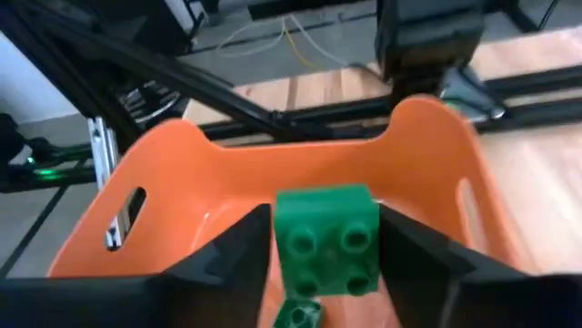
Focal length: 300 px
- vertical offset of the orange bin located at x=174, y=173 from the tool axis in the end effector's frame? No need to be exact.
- 0.05 m down.
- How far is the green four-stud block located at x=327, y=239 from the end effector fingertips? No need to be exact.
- About 0.02 m.
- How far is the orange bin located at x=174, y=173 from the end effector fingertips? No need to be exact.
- About 0.22 m.
